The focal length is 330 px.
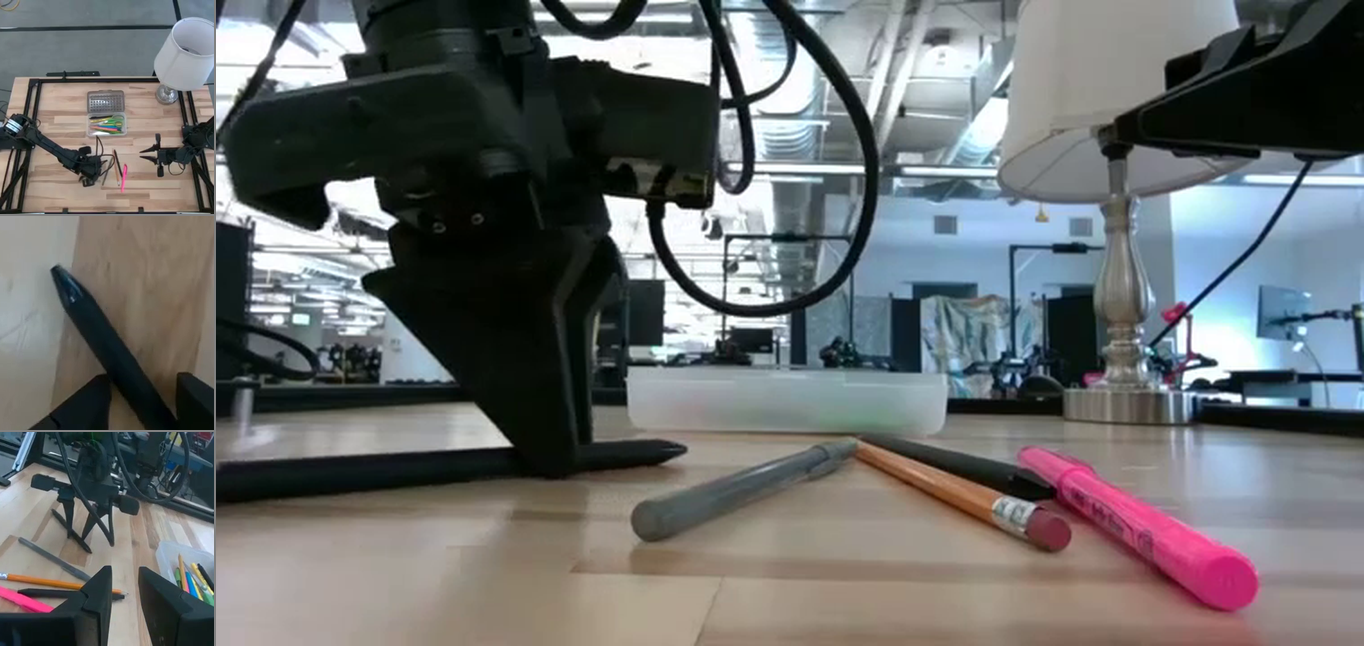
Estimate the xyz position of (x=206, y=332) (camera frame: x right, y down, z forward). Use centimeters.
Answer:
(2.8, 0.3, 9.1)

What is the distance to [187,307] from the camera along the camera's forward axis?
0.296ft

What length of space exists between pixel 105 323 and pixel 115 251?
0.020 m

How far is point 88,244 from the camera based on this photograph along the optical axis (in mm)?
92

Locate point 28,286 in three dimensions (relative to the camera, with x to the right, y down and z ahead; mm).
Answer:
(-22, -10, 94)

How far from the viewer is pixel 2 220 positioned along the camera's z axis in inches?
3.66

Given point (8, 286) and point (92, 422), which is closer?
point (92, 422)

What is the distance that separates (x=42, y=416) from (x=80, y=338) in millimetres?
27

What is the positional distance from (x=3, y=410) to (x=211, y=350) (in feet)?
0.208

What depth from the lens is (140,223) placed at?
0.092 m

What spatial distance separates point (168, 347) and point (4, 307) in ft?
0.158

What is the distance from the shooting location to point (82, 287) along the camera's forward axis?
0.298ft

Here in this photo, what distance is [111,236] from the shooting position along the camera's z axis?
3.62 inches

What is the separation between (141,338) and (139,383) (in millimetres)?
12

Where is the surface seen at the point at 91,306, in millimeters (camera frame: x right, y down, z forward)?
(-4, -4, 89)

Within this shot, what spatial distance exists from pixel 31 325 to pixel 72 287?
0.017 meters

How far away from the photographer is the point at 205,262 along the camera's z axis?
91 mm

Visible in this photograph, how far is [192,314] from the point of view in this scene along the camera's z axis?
0.296ft

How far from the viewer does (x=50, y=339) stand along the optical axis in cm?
9.5
